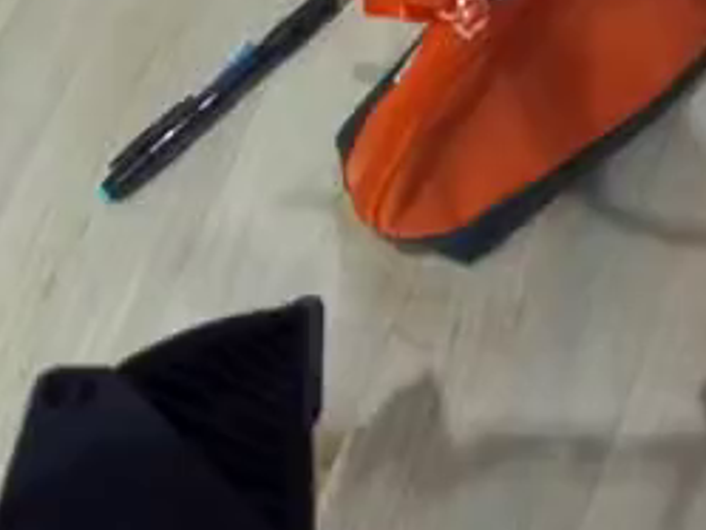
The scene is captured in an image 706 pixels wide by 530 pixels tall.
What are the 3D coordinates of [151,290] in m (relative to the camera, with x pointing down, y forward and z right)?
(0.011, 0.427, -0.084)

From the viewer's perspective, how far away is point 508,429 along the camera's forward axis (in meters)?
0.38

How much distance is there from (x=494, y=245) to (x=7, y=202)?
21.5 centimetres

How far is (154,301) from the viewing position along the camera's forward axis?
16.77 inches

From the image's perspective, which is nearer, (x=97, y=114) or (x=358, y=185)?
(x=358, y=185)

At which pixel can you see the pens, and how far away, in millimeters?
(222, 97), 436 millimeters

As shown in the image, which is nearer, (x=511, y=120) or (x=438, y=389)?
(x=511, y=120)

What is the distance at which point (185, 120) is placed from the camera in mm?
435

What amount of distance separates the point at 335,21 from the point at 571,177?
12.3 centimetres

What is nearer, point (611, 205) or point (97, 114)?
point (611, 205)

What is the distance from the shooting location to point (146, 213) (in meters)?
0.44

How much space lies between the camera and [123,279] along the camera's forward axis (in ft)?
1.42

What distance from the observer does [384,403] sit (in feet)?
1.30

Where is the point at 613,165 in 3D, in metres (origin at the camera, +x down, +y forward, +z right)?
(-0.038, 0.400, 0.100)

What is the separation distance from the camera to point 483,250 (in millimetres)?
402

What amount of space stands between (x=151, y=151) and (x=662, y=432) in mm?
232

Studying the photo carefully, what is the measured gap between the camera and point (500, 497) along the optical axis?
378 millimetres

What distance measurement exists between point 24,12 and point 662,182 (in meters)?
0.30
